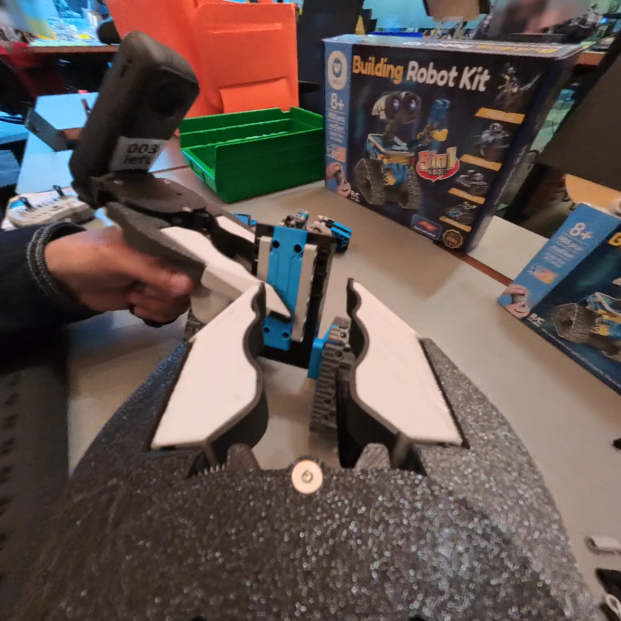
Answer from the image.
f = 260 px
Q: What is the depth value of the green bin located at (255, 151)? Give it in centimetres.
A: Looks like 46.4 cm.
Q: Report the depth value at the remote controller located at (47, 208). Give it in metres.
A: 0.410 m or so.
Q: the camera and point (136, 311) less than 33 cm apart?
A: yes
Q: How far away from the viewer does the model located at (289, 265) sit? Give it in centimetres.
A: The camera is 18.1 cm from the model located at (289, 265).
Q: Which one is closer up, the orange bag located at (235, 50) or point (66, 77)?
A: I'd say the orange bag located at (235, 50).
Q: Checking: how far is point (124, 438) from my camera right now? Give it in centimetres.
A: That's 6.2 cm.
